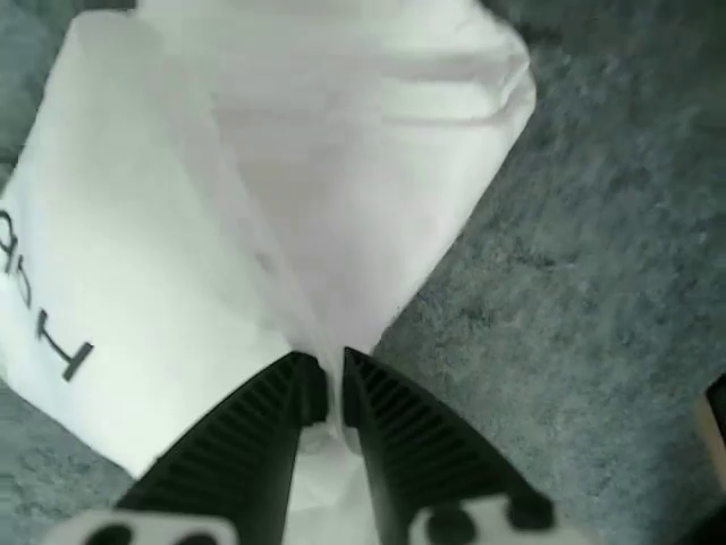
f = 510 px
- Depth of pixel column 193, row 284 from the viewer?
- Around 16.5 cm.
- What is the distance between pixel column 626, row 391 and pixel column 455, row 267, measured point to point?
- Around 8.7 cm.
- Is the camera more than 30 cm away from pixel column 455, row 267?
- No.
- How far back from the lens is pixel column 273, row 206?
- Around 16.5 cm.
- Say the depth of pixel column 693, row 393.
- Around 19.4 cm.
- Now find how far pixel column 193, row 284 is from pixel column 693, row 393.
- Around 18.6 cm.
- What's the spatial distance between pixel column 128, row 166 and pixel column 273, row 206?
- Around 4.4 cm.
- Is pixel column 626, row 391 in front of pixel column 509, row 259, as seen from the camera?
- No.
